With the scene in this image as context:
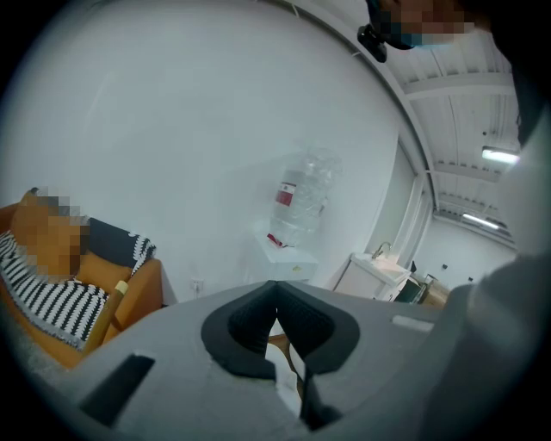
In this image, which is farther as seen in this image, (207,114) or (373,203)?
(373,203)

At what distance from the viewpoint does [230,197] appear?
0.679 meters

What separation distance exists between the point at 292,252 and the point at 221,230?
412 mm

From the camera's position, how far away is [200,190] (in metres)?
0.618

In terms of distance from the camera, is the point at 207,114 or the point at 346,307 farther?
the point at 207,114

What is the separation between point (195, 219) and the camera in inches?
25.43

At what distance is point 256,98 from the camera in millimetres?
570

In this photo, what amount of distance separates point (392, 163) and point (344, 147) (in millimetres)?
874

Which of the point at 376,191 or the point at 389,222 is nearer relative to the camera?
the point at 376,191

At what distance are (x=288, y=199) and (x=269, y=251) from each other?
9.87 inches

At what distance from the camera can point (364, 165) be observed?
95.4 centimetres

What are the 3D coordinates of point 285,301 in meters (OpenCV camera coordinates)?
(0.008, 0.068, 0.094)

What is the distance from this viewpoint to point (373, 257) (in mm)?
1381

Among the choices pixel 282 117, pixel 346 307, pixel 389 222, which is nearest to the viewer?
pixel 346 307

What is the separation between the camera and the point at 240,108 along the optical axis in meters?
0.563

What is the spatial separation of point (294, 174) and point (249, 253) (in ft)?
1.667

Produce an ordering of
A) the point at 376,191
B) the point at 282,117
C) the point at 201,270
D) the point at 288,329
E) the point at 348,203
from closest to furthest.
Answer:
the point at 288,329, the point at 282,117, the point at 201,270, the point at 348,203, the point at 376,191

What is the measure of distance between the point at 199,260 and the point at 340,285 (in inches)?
53.18

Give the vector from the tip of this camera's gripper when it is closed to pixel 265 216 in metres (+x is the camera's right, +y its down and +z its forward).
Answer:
(-0.068, -0.062, 0.664)

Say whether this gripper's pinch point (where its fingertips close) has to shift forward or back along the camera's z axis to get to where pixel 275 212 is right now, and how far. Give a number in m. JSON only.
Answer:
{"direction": "forward", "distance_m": 0.512}

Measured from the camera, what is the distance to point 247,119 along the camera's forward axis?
593mm

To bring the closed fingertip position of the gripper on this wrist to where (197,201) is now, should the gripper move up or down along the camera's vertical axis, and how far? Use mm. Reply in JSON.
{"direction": "up", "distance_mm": 143}

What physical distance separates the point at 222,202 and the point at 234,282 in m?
0.555

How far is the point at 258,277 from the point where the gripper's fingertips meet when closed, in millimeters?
533

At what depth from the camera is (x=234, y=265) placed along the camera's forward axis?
0.792 meters

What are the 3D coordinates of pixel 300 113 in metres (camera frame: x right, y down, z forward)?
(0.156, -0.648, 0.668)

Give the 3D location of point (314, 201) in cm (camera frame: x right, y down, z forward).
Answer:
(17.2, -7.1, 55.8)
